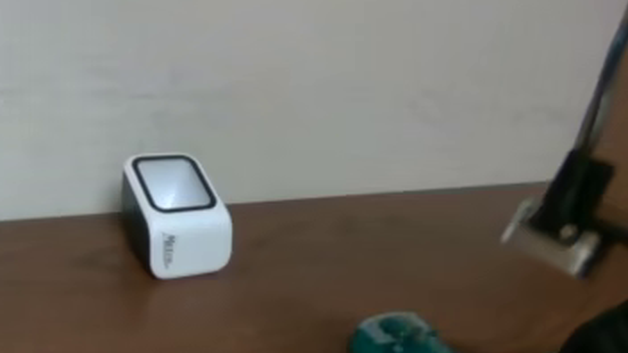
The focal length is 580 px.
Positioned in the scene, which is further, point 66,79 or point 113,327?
point 66,79

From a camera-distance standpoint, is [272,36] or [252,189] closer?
[272,36]

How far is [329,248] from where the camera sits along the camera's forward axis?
27.07 inches

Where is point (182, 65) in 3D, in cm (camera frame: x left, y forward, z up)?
(14.8, 64.6, 12.4)

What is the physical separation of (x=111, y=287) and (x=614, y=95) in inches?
35.29

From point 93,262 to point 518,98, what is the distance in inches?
28.24

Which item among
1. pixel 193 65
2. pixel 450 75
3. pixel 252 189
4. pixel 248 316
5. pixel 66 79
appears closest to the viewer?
pixel 248 316

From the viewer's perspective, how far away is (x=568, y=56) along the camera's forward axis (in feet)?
3.297

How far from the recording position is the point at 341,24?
742 mm

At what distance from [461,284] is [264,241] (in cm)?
22.5

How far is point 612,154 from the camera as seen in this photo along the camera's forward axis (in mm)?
1053

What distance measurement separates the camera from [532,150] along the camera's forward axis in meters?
1.057

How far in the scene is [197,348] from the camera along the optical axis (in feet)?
1.526

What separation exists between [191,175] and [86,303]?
177mm

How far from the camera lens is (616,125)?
1.047m

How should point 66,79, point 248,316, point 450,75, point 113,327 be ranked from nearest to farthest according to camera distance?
point 113,327
point 248,316
point 66,79
point 450,75

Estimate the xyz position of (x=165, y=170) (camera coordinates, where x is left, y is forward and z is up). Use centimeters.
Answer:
(15.6, 59.4, 0.7)

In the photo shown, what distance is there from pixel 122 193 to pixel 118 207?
0.062 feet

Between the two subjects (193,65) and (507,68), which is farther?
(507,68)

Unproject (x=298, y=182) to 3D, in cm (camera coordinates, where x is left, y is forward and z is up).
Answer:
(2.3, 80.0, -0.9)

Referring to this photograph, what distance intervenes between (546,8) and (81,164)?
2.347 ft

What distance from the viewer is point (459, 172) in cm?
97.3

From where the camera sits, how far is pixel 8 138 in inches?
22.31
